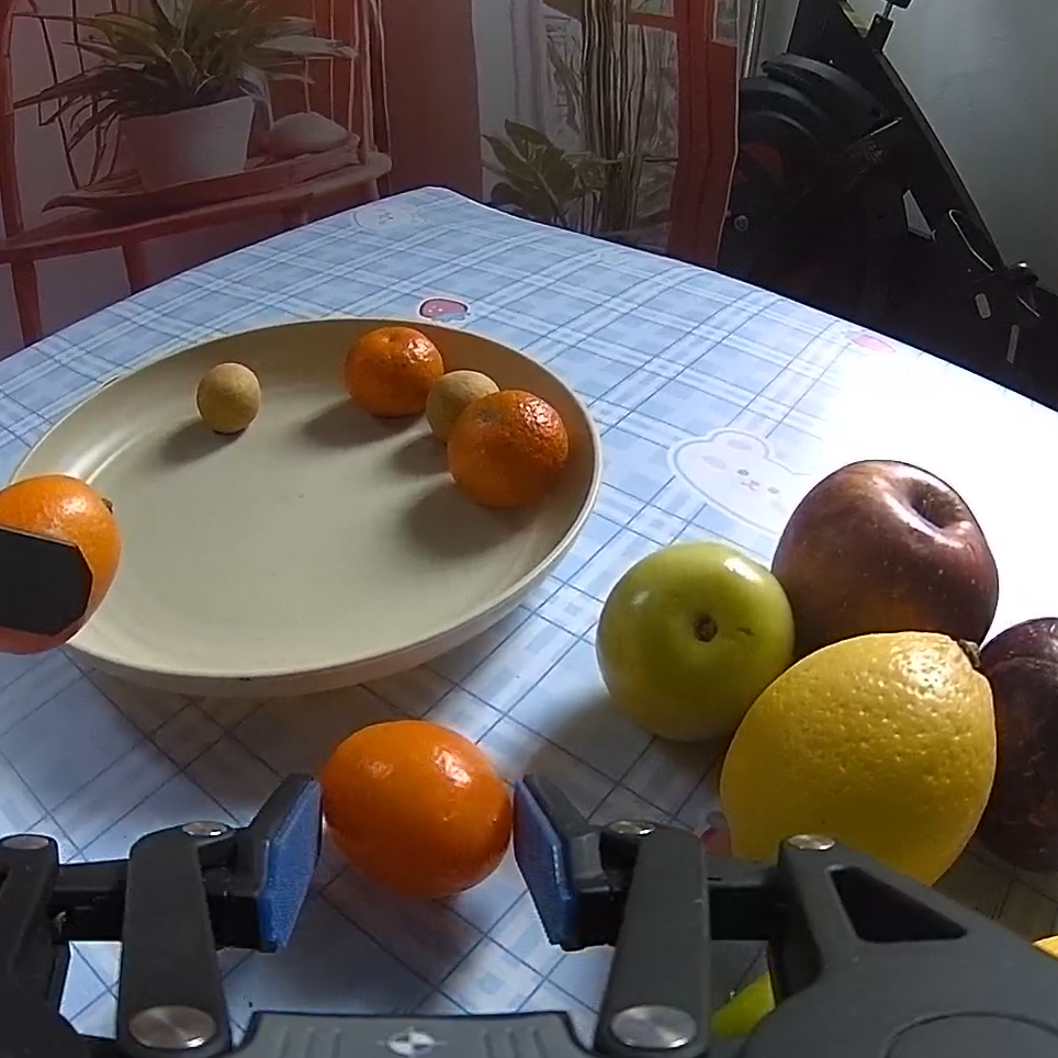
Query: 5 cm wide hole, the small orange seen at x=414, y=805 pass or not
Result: Yes
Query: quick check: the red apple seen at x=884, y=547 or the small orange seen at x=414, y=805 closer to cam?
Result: That would be the small orange.
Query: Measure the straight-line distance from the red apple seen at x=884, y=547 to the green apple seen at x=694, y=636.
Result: My estimate is 5.1 cm.
